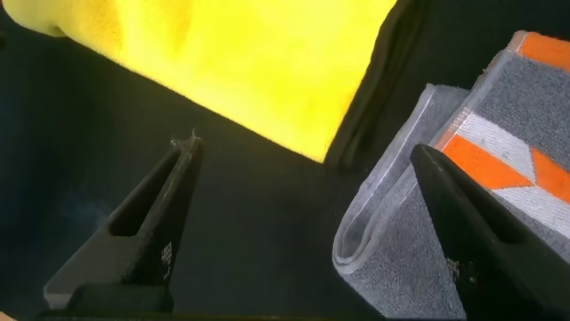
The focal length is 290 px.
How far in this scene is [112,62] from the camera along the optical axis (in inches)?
9.43

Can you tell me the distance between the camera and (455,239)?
94 millimetres

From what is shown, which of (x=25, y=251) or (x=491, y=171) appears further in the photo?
(x=25, y=251)

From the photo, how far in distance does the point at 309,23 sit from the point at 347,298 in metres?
0.21

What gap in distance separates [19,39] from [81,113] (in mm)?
88

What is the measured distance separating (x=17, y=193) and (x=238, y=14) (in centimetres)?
26.7

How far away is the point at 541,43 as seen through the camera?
0.17 metres

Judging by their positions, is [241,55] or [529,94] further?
[241,55]

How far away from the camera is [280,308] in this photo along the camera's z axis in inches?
9.15

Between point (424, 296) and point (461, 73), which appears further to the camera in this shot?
point (461, 73)

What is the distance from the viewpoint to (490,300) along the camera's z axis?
0.258 ft

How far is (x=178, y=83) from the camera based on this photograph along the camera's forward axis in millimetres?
217

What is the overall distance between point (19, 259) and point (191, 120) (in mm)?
231

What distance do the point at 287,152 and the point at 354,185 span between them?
0.179ft

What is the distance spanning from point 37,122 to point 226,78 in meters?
0.19

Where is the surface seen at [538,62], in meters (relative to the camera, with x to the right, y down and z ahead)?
(0.146, -0.057, 0.163)

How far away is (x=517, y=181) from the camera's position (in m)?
0.16

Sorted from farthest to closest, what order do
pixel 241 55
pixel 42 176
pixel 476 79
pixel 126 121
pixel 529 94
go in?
pixel 42 176
pixel 126 121
pixel 241 55
pixel 476 79
pixel 529 94

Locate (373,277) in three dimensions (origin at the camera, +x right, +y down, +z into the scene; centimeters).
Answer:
(5.2, 6.5, 16.4)

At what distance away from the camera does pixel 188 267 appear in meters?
0.24

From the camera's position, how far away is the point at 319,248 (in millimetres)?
221

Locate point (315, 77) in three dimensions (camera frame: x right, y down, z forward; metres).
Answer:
(0.024, -0.063, 0.209)

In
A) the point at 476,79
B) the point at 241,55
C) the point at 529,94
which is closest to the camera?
the point at 529,94
